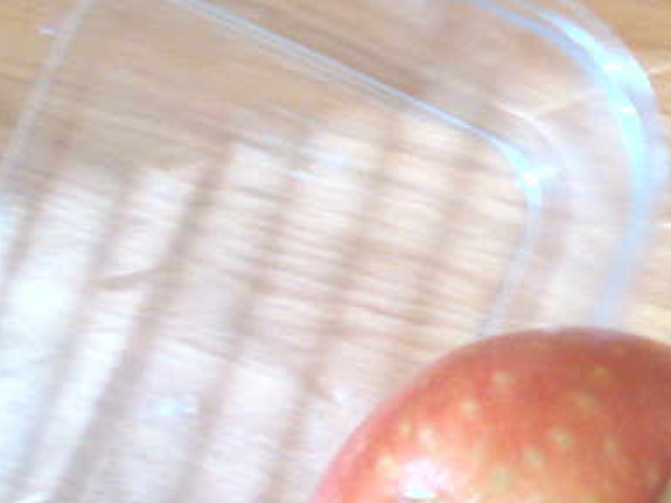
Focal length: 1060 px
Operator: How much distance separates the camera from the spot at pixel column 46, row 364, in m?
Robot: about 0.312 metres
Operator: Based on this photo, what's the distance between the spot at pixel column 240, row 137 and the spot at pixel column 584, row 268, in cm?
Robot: about 10.7 centimetres
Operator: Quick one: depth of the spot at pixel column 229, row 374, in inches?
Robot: about 12.2 inches
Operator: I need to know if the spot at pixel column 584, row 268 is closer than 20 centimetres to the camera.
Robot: no
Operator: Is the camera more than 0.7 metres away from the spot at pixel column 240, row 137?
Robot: no
